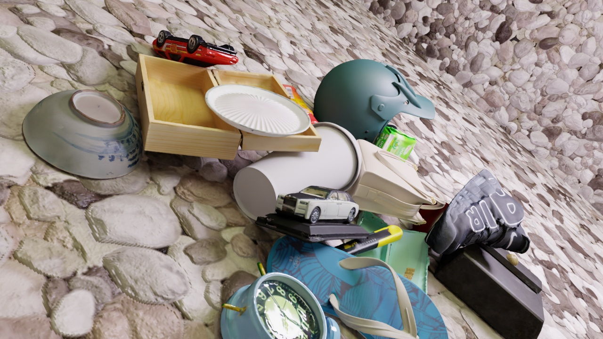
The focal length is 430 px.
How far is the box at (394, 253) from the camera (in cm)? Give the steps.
Opposite edges: (361, 211), (426, 292)
True size ~ 17.7 cm
Apparent size = sqrt((426 - 361)**2 + (292 - 211)**2) = 104 px
Distance from the camera = focal length * true size / apparent size = 430 * 17.7 / 104 = 73.2 cm
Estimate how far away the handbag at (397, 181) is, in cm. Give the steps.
Opposite edges: (360, 166), (443, 205)
True size ~ 17.8 cm
Apparent size = sqrt((443 - 360)**2 + (205 - 166)**2) = 92 px
Distance from the camera = focal length * true size / apparent size = 430 * 17.8 / 92 = 83.2 cm
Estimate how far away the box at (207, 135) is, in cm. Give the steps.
Opposite edges: (139, 110), (320, 136)
True size ~ 29.0 cm
Apparent size = sqrt((320 - 139)**2 + (136 - 110)**2) = 183 px
Distance from the camera = focal length * true size / apparent size = 430 * 29.0 / 183 = 68.1 cm
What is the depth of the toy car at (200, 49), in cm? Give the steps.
Opposite edges: (153, 40), (238, 60)
True size ~ 16.0 cm
Apparent size = sqrt((238 - 153)**2 + (60 - 40)**2) = 87 px
Distance from the camera = focal length * true size / apparent size = 430 * 16.0 / 87 = 79.1 cm
